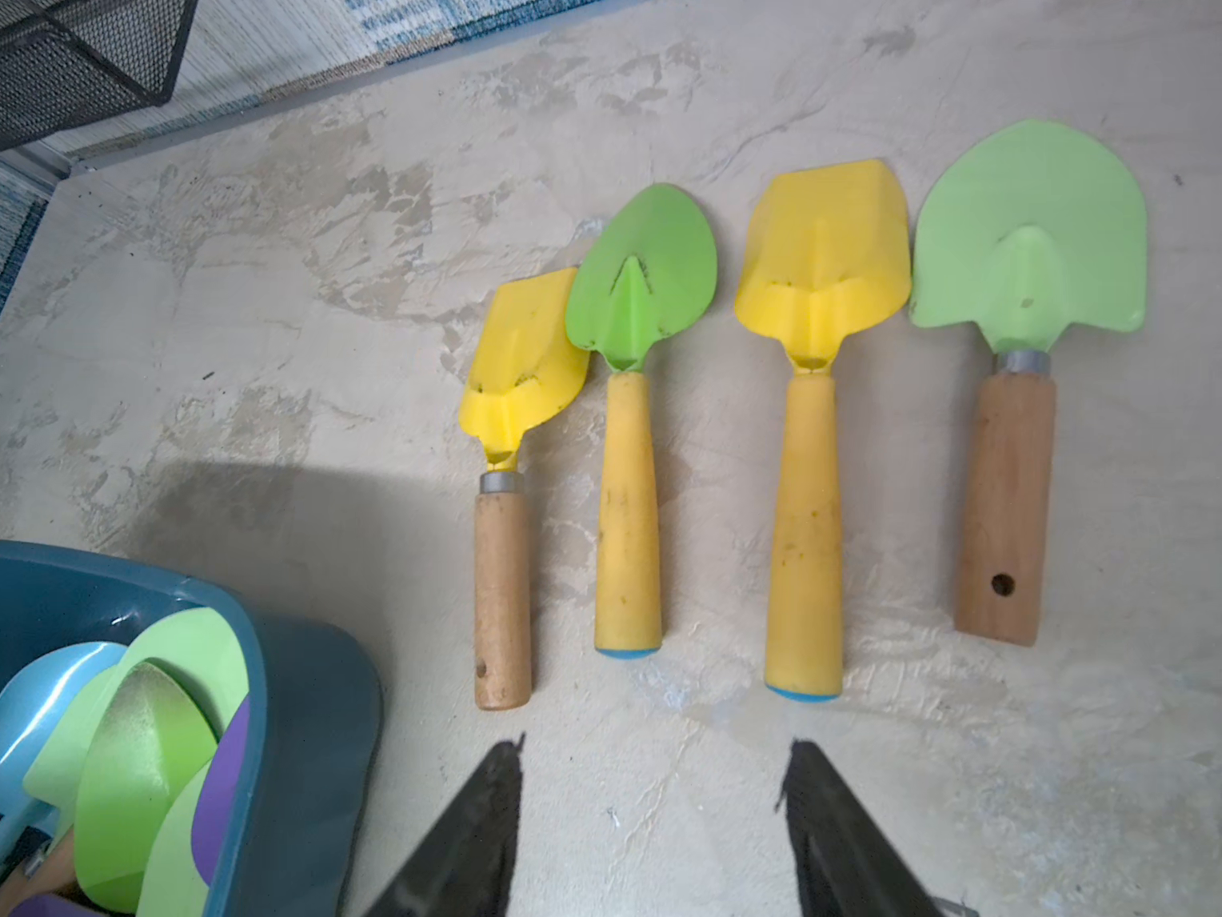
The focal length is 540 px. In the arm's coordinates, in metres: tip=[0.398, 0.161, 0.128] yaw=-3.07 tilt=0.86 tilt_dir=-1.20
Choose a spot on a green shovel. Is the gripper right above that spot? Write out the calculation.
Green shovel: at (1033, 218)
Going straight down, the gripper lands at: (756, 736)
Offset right in the image ~ 0.114 m
Offset up in the image ~ 0.166 m
Image right, in the arm's axes = (cos(yaw), sin(yaw)) = (cos(-3.07), sin(-3.07)) = (-0.997, -0.072)
Image up, in the arm's axes = (-sin(yaw), cos(yaw)) = (0.072, -0.997)
Move = offset right * image right + offset up * image up = 0.114 * (-0.997, -0.072) + 0.166 * (0.072, -0.997) = (-0.102, -0.174) m
New position = tip + move = (0.398, 0.161) + (-0.102, -0.174) = (0.296, -0.013) m
Distance to move = sqrt((-0.102)**2 + (-0.174)**2) = 0.202 m
Lined up (within 0.02 m)? 0.202 >= 0.02, so no
